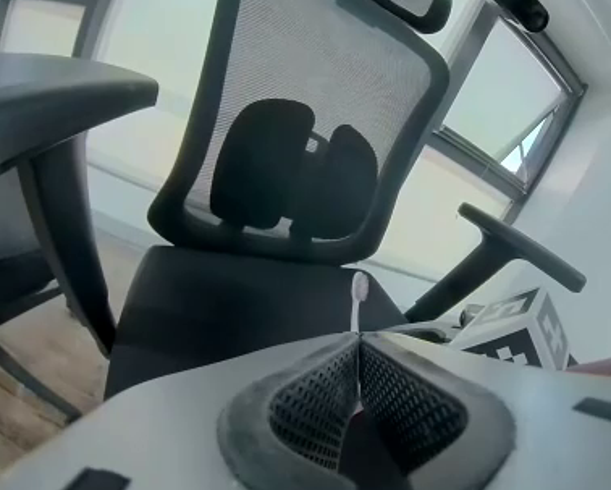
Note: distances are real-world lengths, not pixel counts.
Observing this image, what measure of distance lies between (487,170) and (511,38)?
2.630ft

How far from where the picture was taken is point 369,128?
45.4cm

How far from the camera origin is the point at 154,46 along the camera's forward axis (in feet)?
2.83

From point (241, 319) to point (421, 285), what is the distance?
4.827 ft

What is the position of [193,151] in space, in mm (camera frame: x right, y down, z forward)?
(-180, -141, 360)

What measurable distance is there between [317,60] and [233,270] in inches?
16.58

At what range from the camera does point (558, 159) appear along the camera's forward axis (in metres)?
0.96

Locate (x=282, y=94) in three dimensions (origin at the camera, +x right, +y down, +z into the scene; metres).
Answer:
(-0.049, -0.255, 0.376)

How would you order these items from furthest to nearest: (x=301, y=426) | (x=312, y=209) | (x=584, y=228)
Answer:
(x=584, y=228)
(x=312, y=209)
(x=301, y=426)

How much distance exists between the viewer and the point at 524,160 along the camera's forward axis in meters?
1.15

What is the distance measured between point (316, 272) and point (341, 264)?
8.7 centimetres

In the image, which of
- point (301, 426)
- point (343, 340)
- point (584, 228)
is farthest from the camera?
point (584, 228)

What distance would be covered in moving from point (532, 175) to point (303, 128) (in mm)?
1649

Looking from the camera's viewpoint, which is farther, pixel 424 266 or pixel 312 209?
pixel 424 266

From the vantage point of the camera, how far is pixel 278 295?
0.46m

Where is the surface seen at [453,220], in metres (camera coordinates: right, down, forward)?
(0.914, -0.137, 1.327)

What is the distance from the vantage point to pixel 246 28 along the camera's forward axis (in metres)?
0.32

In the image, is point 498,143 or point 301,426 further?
point 498,143

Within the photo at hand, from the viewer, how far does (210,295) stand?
390 millimetres

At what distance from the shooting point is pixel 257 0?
12.10 inches

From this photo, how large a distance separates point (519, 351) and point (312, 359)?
145 mm

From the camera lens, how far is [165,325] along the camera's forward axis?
310 mm
